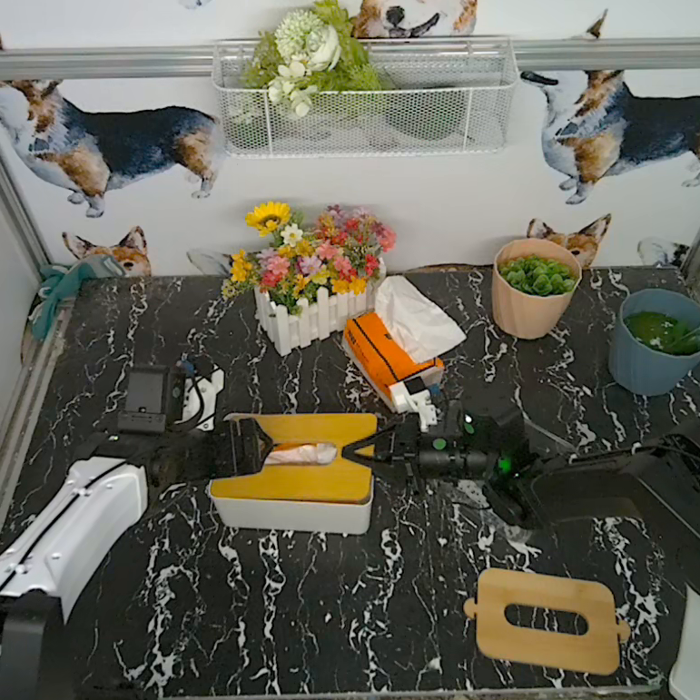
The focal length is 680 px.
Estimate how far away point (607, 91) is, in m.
1.020
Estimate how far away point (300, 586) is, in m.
0.882
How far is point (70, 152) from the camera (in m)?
1.066
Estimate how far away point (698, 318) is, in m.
1.017
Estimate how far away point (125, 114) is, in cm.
102.8
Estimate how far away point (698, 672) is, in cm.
62.3
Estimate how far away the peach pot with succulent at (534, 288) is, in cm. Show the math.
Edges: (492, 288), (576, 288)
Real span ≈ 12.6 cm
Apparent span = 576 − 492 = 84 px
Distance = focal length × real span / apparent span = 680 × 12.6 / 84 = 102.0 cm
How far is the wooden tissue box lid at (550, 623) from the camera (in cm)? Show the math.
Edges: (475, 615), (626, 631)
Real span ≈ 18.7 cm
Apparent span = √((626 − 475)² + (631 − 615)²) = 152 px
Distance = focal length × real span / apparent span = 680 × 18.7 / 152 = 83.7 cm
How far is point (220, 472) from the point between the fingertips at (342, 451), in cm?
16.0
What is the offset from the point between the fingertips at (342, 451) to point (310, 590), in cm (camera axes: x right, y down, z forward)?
-4.2, 18.4, 2.1
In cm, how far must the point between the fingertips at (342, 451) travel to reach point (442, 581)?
21.7
